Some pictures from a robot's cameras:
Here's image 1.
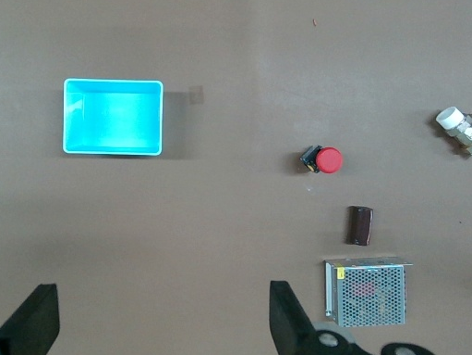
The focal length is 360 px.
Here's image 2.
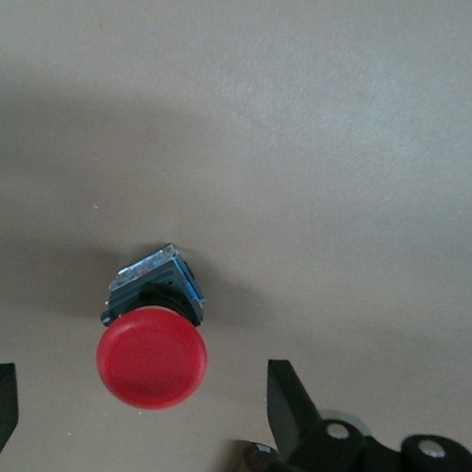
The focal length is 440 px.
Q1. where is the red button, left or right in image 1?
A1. right

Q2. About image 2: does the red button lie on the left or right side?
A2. left

